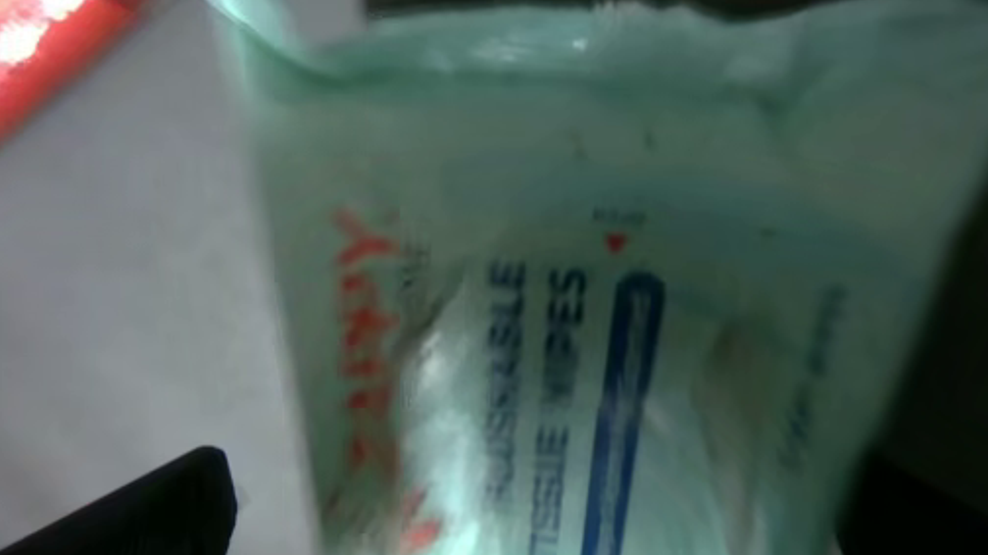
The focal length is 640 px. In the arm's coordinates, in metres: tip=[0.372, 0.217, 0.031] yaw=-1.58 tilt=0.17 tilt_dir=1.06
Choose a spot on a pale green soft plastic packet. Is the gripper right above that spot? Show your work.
Pale green soft plastic packet: pixel (618, 202)
Spot straight below the gripper: (523, 485)
Offset right in the picture: about 0.013 m
Offset up in the picture: about 0.049 m
Picture right, in the arm's axes = (cos(yaw), sin(yaw)) = (cos(-1.58), sin(-1.58)) = (-0.009, -1.000)
Picture up, in the arm's axes = (-sin(yaw), cos(yaw)) = (1.000, -0.009)
Move = offset right * picture right + offset up * picture up = 0.013 * (-0.009, -1.000) + 0.049 * (1.000, -0.009) = (0.049, -0.013) m
New position = tip + move = (0.372, 0.217) + (0.049, -0.013) = (0.421, 0.204) m
Distance to move = sqrt(0.049^2 + (-0.013)^2) = 0.051 m
Lined up (within 0.02 m)? 0.051 >= 0.02, so no
